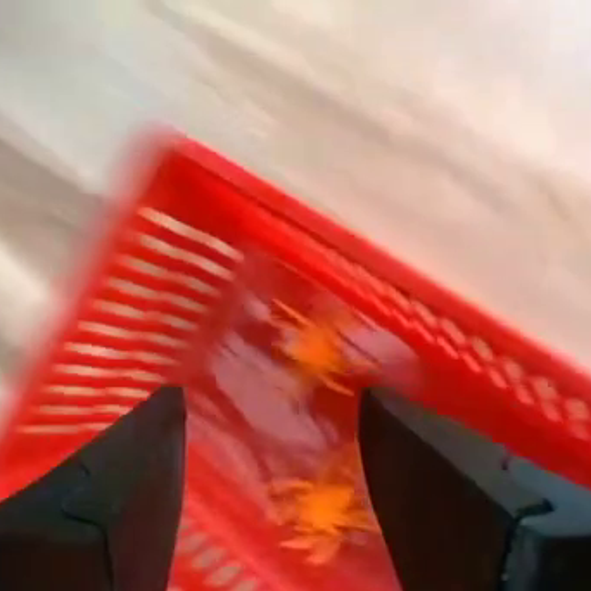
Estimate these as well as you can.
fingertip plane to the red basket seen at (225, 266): 7.6 cm
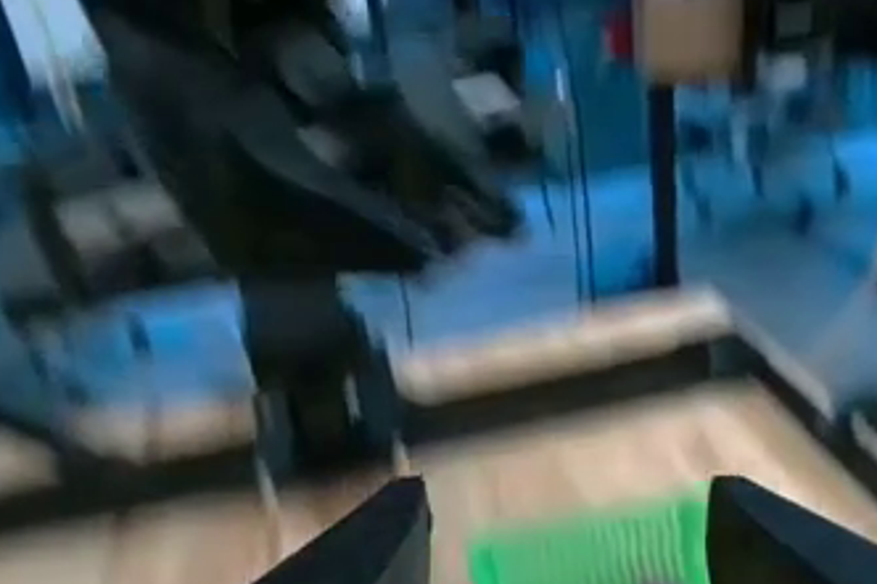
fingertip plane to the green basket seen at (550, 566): 35.6 cm
